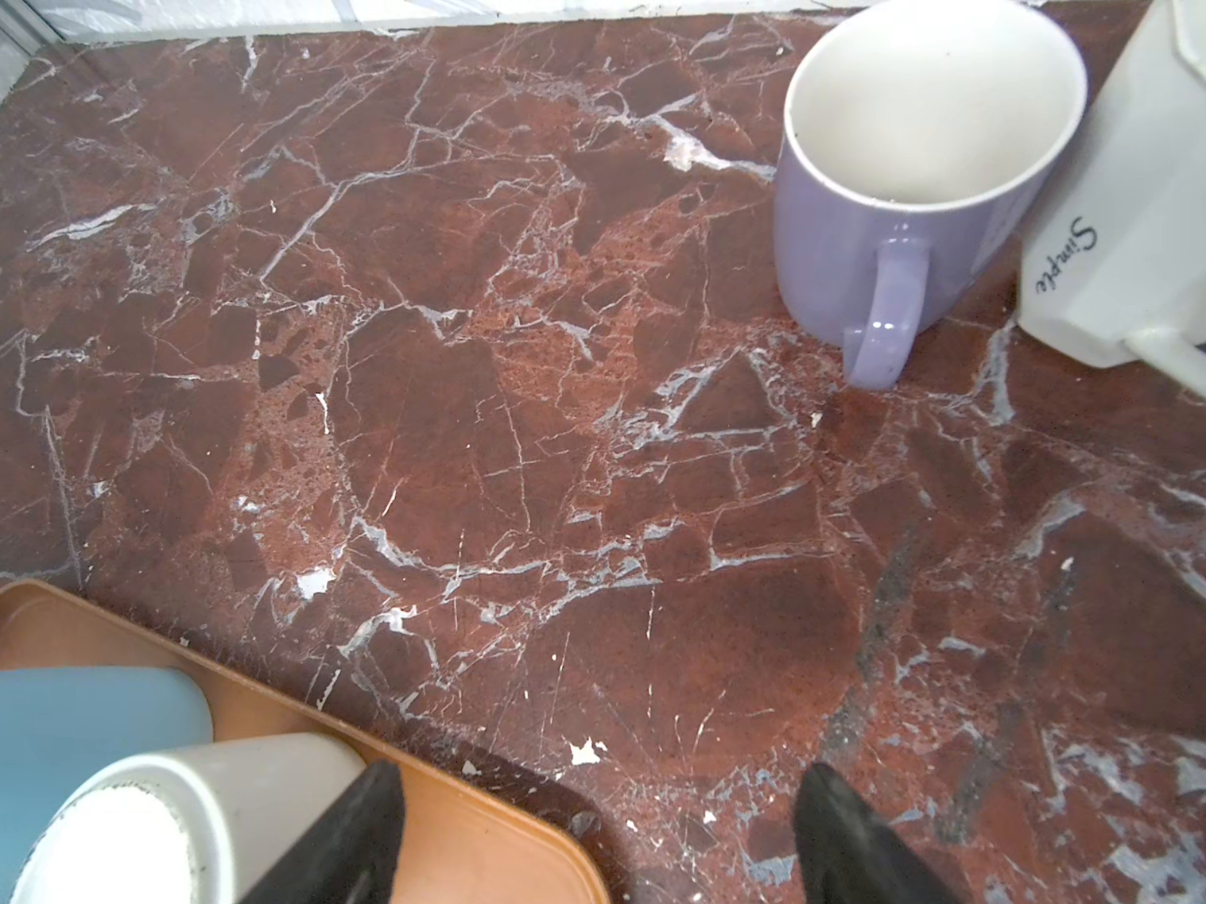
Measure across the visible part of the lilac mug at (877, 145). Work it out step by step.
Real size ≈ 8.8 cm
Endpoints: (792, 79), (1002, 242)
Size in the image = sqrt((1002 - 792)^2 + (242 - 79)^2) = 266 px
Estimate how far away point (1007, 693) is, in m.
0.192
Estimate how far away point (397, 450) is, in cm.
28.4
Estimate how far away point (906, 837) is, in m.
0.186
